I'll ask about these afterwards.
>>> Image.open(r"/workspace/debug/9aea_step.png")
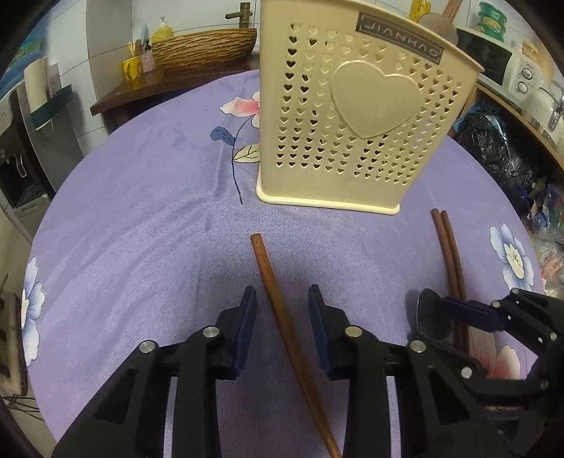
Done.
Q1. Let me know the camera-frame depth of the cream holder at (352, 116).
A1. about 10.8 cm

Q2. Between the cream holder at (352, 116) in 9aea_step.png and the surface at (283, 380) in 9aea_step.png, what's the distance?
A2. about 15.5 cm

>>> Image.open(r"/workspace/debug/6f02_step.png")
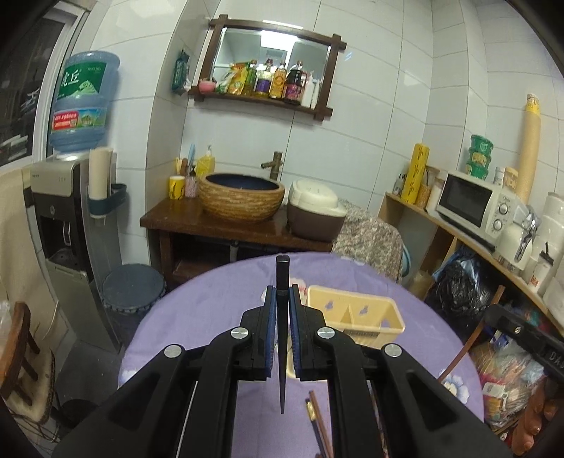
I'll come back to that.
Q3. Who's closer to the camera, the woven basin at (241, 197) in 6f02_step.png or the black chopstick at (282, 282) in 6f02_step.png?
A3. the black chopstick

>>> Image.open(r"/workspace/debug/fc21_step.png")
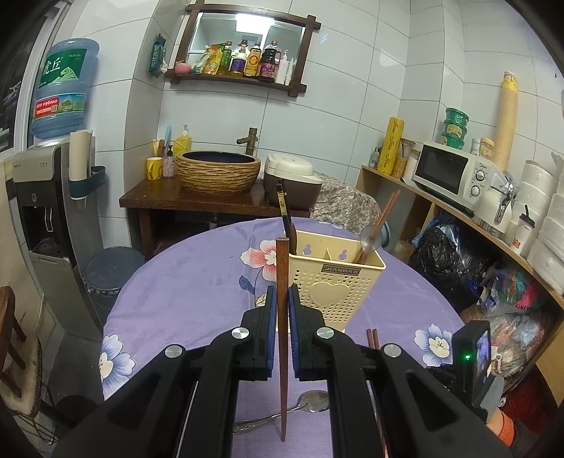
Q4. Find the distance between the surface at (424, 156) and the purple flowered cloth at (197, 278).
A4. about 116.9 cm

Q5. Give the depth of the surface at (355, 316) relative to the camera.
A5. about 38.7 cm

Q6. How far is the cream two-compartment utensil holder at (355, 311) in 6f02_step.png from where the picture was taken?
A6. about 31.3 cm

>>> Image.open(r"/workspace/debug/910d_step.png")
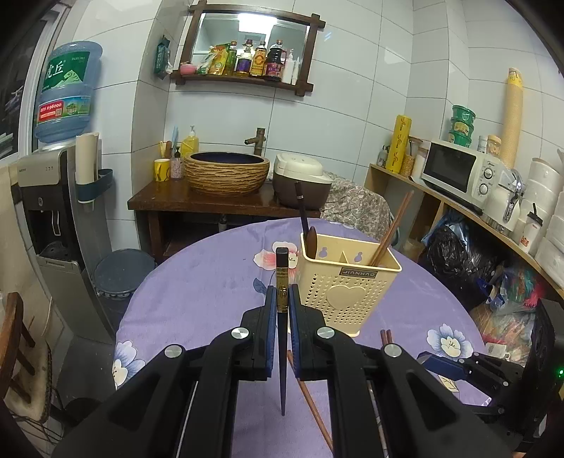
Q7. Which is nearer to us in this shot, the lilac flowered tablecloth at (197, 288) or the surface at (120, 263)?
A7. the lilac flowered tablecloth at (197, 288)

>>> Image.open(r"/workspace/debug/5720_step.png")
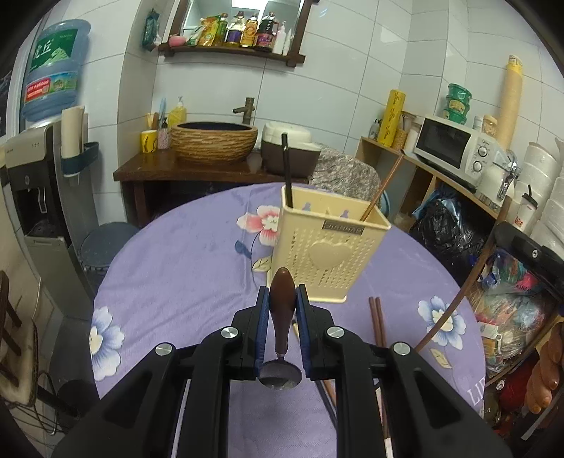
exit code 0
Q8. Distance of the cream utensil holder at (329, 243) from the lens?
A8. about 26.2 cm

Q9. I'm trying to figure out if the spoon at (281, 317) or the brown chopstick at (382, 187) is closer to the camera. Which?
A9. the spoon

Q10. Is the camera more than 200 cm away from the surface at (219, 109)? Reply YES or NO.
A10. NO

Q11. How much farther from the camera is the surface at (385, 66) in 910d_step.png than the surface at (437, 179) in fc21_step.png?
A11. 13.0 cm

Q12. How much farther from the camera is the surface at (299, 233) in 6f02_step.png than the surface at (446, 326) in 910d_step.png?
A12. 47.5 cm

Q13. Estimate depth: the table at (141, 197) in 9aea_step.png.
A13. about 16.4 cm

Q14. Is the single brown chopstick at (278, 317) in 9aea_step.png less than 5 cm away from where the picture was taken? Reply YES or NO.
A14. NO

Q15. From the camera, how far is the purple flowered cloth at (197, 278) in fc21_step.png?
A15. about 39.5 cm

